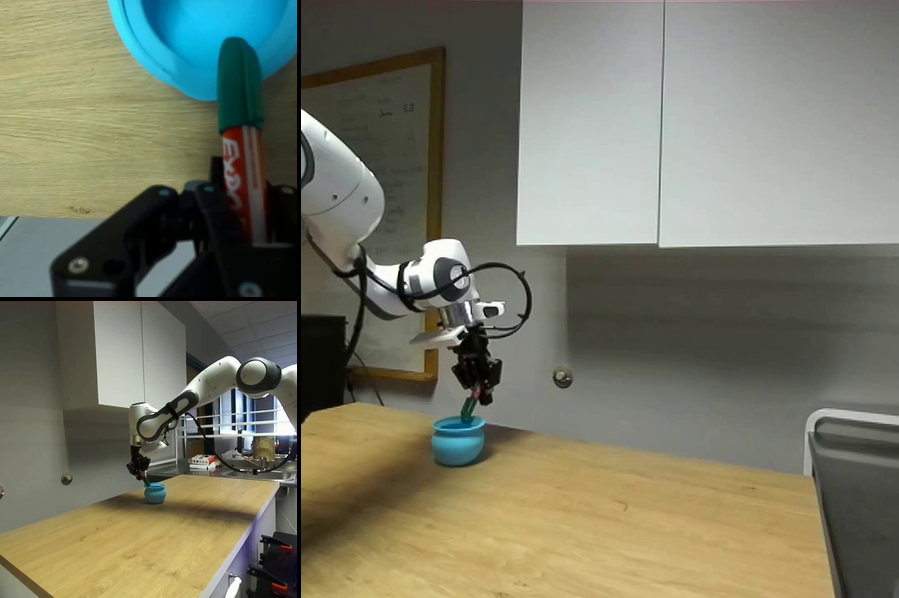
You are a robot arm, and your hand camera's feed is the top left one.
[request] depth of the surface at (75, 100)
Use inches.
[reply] 11.1 inches
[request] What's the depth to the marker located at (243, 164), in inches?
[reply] 5.0 inches
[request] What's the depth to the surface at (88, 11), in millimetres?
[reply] 236 millimetres
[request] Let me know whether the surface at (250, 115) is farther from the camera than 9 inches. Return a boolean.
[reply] false
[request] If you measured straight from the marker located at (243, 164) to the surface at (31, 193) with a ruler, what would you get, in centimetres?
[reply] 30.1 centimetres
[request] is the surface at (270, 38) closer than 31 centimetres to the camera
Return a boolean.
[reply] true
